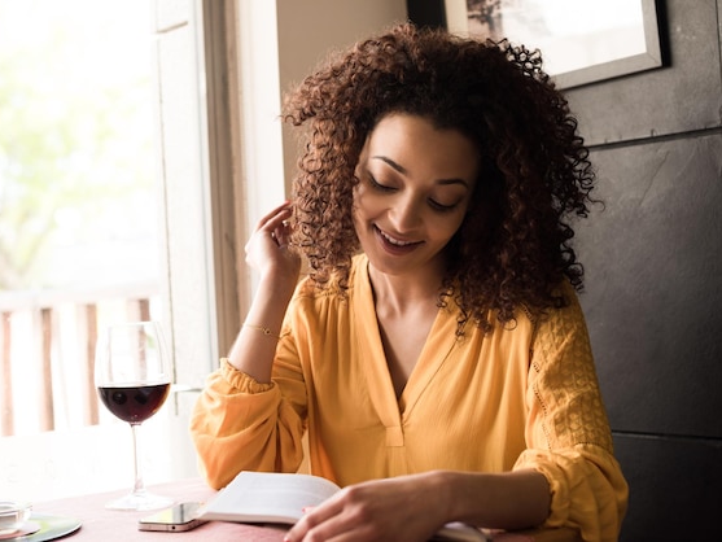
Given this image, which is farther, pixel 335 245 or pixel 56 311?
pixel 56 311

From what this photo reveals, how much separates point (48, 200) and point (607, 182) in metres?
1.19

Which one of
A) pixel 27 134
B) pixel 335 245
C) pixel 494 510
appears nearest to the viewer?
pixel 494 510

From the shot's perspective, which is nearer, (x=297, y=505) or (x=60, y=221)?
(x=297, y=505)

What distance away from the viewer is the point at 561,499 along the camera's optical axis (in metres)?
1.27

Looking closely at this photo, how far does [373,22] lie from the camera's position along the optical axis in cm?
244

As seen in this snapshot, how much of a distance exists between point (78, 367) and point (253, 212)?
1.79 ft

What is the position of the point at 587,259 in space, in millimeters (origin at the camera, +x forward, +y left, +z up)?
(2026, -474, 23)

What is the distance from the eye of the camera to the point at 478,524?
1.19 metres

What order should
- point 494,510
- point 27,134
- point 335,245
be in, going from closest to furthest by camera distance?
point 494,510 < point 335,245 < point 27,134

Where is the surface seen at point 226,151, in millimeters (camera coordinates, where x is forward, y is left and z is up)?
(2365, 329, 293)

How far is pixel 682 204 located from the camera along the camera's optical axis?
6.09 feet

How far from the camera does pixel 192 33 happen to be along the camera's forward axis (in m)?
2.33

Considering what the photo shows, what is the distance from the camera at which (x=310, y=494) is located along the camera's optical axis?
1270 mm

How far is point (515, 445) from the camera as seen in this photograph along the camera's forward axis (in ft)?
5.11

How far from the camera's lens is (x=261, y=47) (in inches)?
89.4

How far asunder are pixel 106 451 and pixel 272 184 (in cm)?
72

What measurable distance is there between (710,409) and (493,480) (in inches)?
31.5

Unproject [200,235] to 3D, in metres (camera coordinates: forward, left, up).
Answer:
(2.36, 0.39, 0.09)

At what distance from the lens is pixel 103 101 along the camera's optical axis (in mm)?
2229

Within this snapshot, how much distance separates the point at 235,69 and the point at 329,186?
31.9 inches

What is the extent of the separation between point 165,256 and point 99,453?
19.8 inches

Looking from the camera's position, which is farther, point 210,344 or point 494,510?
point 210,344
